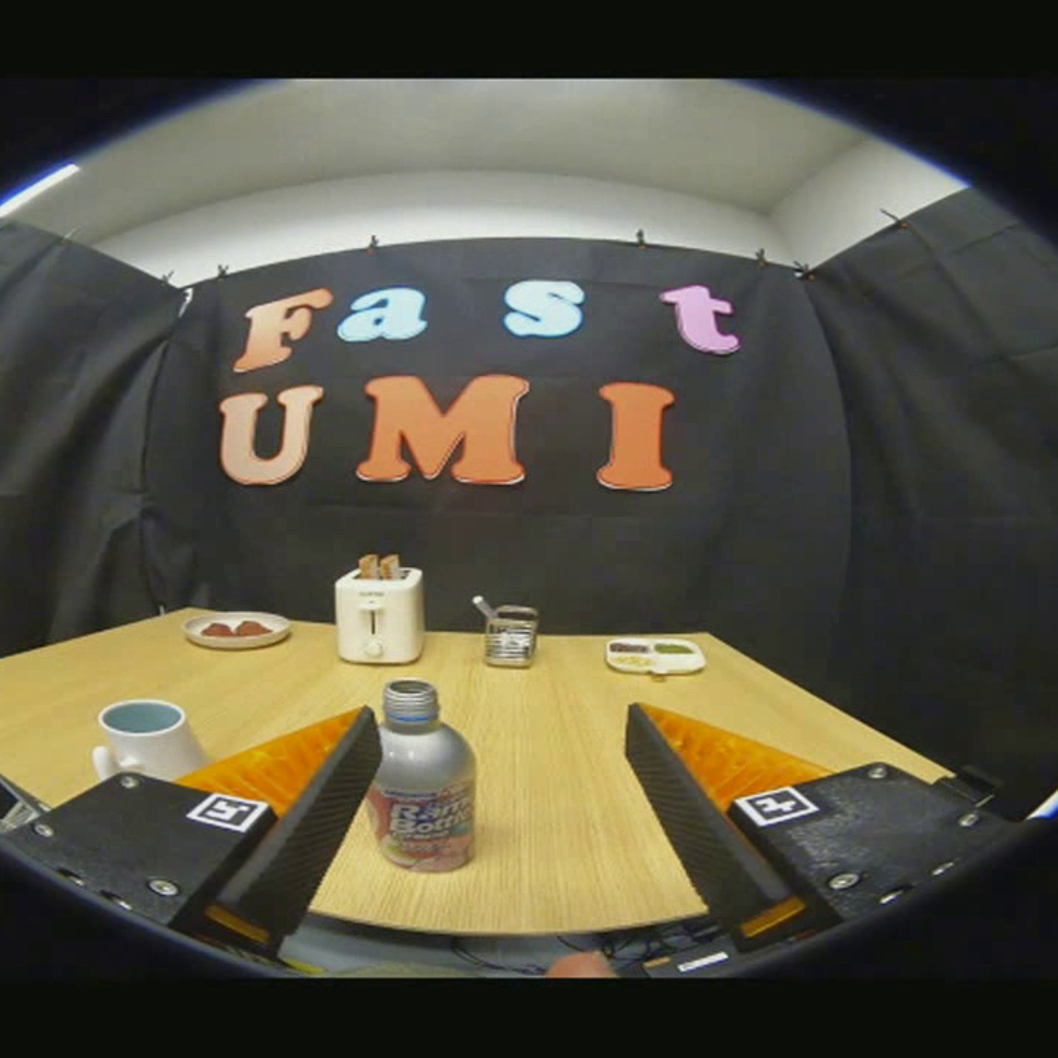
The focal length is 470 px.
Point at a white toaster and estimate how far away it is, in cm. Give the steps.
Location: (379, 614)
Opposite edges: (336, 618), (423, 614)
Size in pixels = sqrt((423 - 336)**2 + (618 - 614)**2) = 87 px
Real size ~ 15.4 cm
Depth = focal length * real size / size in pixels = 470 * 15.4 / 87 = 83.2 cm
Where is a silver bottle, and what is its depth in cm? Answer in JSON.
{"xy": [420, 779], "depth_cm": 23.3}
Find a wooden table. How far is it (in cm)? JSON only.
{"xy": [548, 795], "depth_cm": 37.7}
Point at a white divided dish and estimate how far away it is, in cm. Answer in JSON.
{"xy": [654, 656], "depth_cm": 77.6}
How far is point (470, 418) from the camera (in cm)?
103.3
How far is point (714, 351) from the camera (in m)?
0.97
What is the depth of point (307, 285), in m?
1.09
